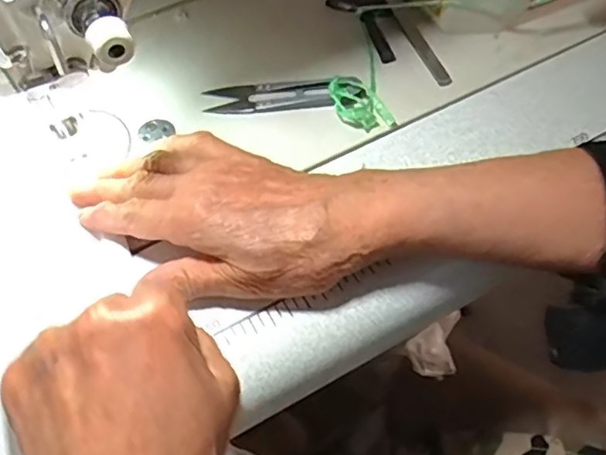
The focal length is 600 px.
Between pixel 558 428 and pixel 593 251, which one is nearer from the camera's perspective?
pixel 593 251

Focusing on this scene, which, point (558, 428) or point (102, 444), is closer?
point (102, 444)

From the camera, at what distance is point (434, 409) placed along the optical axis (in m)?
0.539

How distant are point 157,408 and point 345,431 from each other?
65.7 cm

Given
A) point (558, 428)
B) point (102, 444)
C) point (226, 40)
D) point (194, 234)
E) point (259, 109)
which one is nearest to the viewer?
point (102, 444)

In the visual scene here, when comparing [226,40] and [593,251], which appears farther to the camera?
[226,40]

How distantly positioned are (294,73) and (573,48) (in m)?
0.186

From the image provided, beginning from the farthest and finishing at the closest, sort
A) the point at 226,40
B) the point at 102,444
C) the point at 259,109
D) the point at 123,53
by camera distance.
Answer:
the point at 226,40, the point at 259,109, the point at 123,53, the point at 102,444

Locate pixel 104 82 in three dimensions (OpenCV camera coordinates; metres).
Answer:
(-0.131, -0.096, 0.395)

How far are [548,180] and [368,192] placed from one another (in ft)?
0.288

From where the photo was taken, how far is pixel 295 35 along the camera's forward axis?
416 millimetres

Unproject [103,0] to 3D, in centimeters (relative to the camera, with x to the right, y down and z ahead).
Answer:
(-8.4, -9.6, 25.2)

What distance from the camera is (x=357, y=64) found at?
396mm

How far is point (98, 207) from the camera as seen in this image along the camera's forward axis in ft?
1.049

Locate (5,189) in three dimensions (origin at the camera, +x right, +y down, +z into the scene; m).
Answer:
(-0.167, -0.021, 0.334)

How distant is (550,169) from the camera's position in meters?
0.297

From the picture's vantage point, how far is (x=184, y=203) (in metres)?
0.292

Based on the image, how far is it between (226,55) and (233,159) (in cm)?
12.4

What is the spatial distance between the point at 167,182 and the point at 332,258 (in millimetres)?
97

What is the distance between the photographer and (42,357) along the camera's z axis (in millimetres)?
215

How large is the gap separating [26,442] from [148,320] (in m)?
0.059

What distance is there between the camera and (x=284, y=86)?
0.387 metres

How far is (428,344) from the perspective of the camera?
0.494m
